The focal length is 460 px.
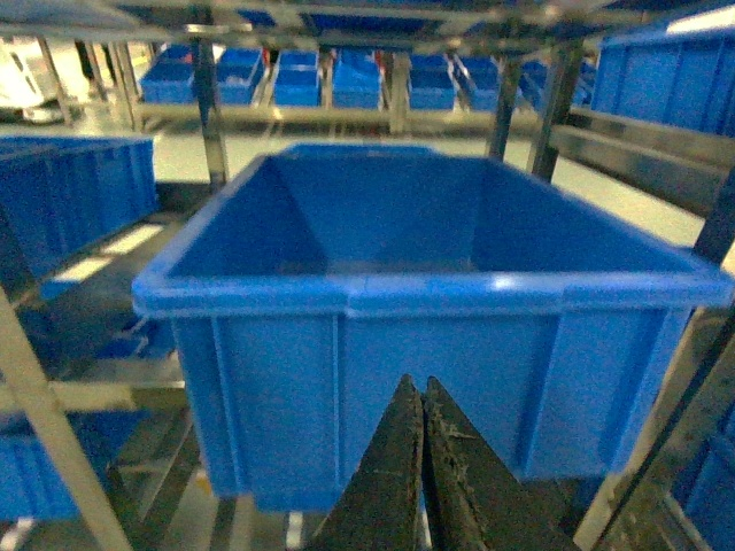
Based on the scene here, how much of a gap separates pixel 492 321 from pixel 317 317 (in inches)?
3.91

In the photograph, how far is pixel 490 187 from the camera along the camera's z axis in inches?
26.25

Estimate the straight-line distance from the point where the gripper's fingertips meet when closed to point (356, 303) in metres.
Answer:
0.14

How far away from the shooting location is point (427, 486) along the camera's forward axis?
3.40 inches

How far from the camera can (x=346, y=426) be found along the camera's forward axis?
0.29 m

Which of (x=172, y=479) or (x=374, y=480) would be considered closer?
(x=374, y=480)

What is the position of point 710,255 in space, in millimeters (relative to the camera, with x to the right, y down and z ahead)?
(314, -27, 428)

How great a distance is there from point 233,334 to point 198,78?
2.924ft

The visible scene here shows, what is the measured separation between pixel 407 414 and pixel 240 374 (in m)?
0.20

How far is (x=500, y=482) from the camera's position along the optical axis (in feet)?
0.22

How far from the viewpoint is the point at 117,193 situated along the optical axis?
0.91m

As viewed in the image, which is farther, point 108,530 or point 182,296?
point 108,530

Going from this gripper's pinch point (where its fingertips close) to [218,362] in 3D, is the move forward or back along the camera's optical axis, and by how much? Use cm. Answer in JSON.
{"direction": "forward", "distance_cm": 15.6}

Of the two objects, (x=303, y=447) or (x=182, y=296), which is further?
(x=303, y=447)

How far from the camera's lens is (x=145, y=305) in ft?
0.78

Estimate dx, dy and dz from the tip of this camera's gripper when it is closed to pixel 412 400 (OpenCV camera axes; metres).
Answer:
(-0.002, -0.001, -0.014)

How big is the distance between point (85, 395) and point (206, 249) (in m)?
0.24

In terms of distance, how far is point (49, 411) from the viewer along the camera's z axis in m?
0.45

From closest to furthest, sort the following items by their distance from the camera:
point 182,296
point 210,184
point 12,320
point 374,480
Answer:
point 374,480 → point 182,296 → point 12,320 → point 210,184

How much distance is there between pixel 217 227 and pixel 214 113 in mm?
754

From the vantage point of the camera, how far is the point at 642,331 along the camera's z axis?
0.922 feet

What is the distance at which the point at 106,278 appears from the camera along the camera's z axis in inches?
22.39

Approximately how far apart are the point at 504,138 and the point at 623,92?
26.0 cm

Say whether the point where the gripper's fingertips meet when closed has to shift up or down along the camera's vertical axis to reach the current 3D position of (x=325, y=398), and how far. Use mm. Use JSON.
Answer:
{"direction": "down", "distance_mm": 47}

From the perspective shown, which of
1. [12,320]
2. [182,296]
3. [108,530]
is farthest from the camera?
[108,530]

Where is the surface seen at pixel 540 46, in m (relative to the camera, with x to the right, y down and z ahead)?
(0.302, -0.440, 0.839)

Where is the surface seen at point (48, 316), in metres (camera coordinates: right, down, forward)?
(-0.320, 0.031, 0.443)
